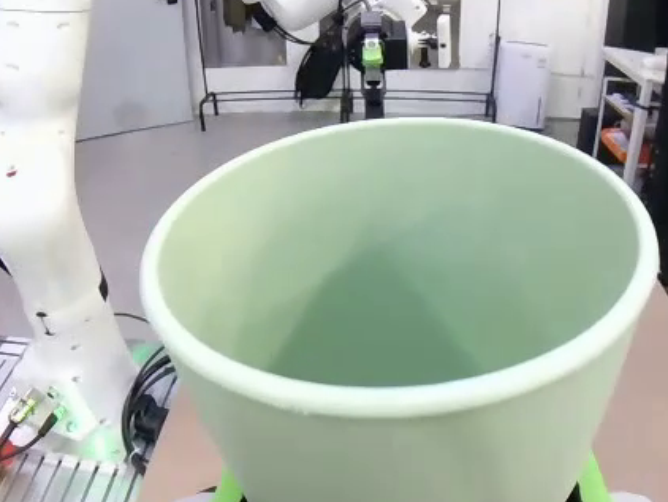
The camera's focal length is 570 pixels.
1. Range to the held cup located at [399, 352]? Reply in plain English.
140 millimetres.
2. distance camera the point at [143, 127]
Reply in plain English.
It's roughly 4054 millimetres from the lens.
3. I'd like the distance from the camera to the point at [616, 273]. Reply in plain English.
It's 86 millimetres away.
4. Give the depth of the point at [171, 477] relative to the camera. Reply in plain English.
Estimated at 482 millimetres.
5. How far off is the held cup located at [399, 352] from the point at [616, 273]? Reply in plain English.
The distance is about 66 millimetres.
6. Let me check the distance from the point at [136, 176] to the point at [2, 306]. Reply in plain English.
Best guess: 1261 millimetres.
7. Between the point at [301, 231] and the point at [24, 105], which is nearer the lens? Reply in plain English.
Pretty sure it's the point at [301, 231].
